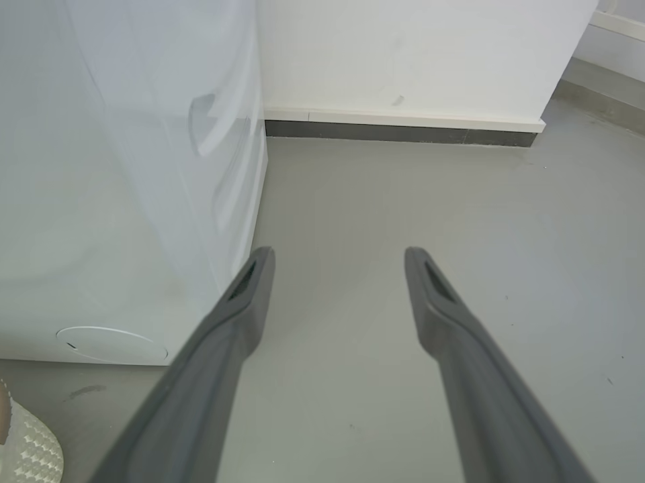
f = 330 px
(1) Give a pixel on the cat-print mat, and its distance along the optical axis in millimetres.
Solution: I can't see the cat-print mat here.
(2) Find which of the surface at (635, 304) and the surface at (24, 430) lies farther from the camera. Answer in a sentence.
Solution: Of the surface at (635, 304) and the surface at (24, 430), the one with the larger depth is the surface at (635, 304).
